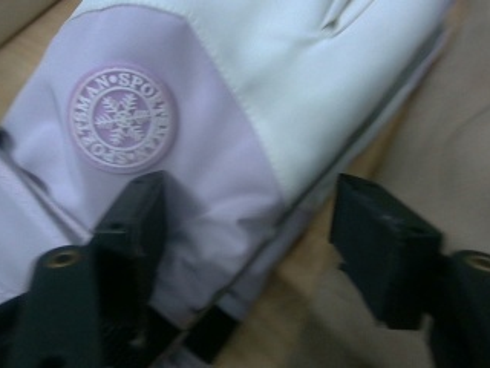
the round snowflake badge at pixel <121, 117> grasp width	3cm
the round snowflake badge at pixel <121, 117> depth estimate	10cm
